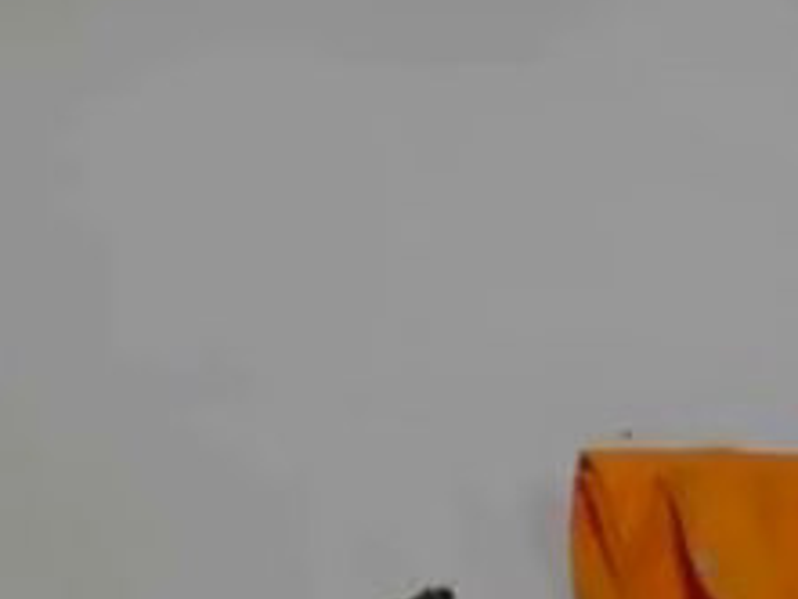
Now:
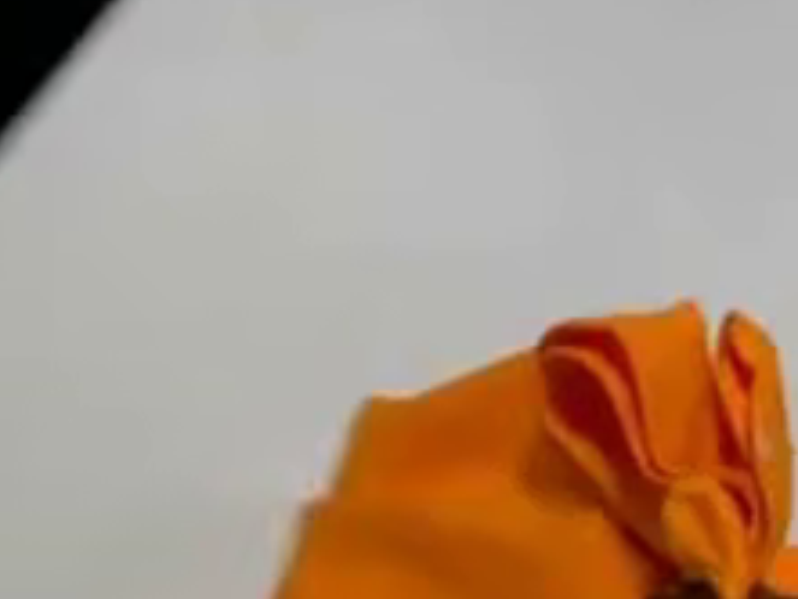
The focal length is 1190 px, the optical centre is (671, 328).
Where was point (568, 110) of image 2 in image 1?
[194, 23]
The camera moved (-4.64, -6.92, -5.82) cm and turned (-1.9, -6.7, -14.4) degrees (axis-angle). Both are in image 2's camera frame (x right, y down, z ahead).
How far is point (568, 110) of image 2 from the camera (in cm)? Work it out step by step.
Match in image 1: (194, 23)
Lens distortion: small
Without the rotation = (194, 23) rotated by (1.9, 6.7, 14.4) degrees = (435, -97)
Parallax in y = -97 - 110 = -207 px
Pixels from centre = -97 - 328 = -425 px
Depth = (focal length * move down - pixels from centre * move ahead) / parallax = (1190 * (-6.92) - (-425) * (-5.82)) / (-207) = (-8234.8 - 2473.5) / (-207) = -10708.3 / (-207) = 51.7 cm
